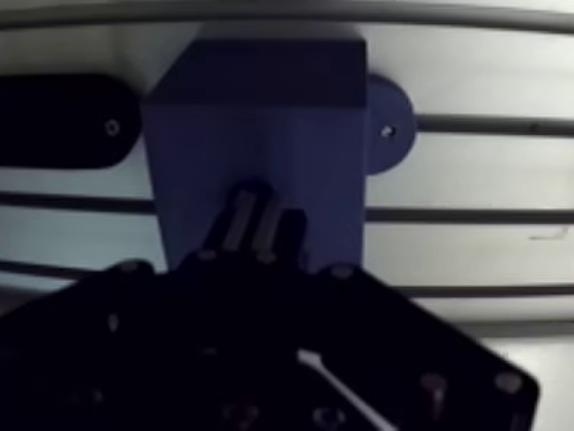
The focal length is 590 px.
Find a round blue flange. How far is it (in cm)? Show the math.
Pixel: (390, 121)
Opposite edges: (391, 82), (391, 167)
Size in the image = 167 - 82 = 85 px
Real size ~ 3.8 cm
Depth = focal length * real size / size in the image = 590 * 3.8 / 85 = 26.4 cm
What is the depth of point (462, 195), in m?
0.280
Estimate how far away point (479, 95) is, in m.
0.255
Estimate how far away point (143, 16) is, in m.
0.240
